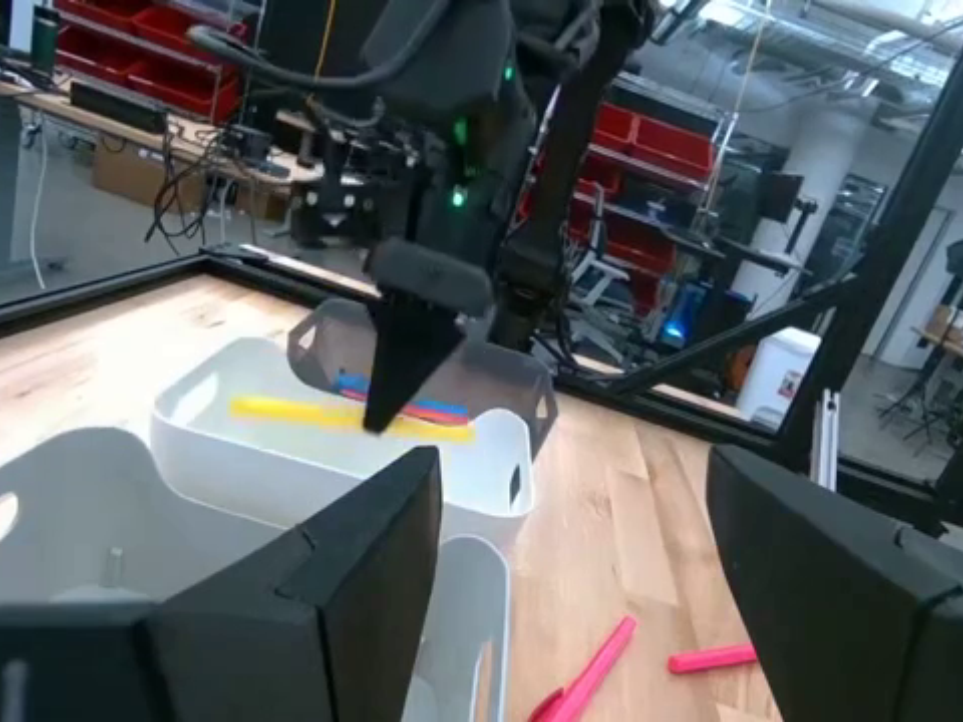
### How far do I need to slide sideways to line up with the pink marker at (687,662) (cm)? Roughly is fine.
9 cm to the right.

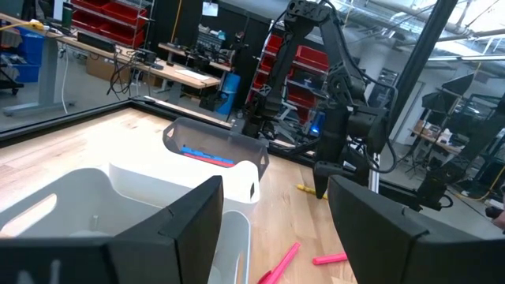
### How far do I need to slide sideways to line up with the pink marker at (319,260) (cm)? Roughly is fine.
9 cm to the right.

